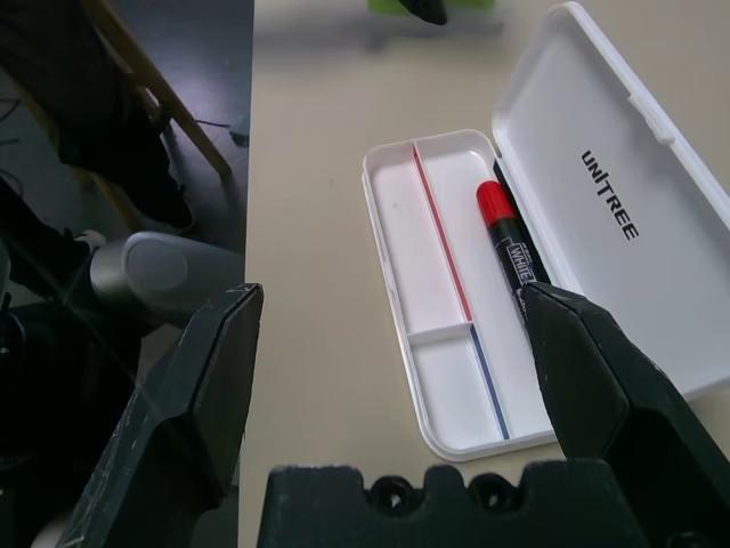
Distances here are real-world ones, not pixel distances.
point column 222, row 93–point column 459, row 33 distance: 134.9 cm
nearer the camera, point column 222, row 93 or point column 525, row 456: point column 525, row 456
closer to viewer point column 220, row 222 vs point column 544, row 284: point column 544, row 284
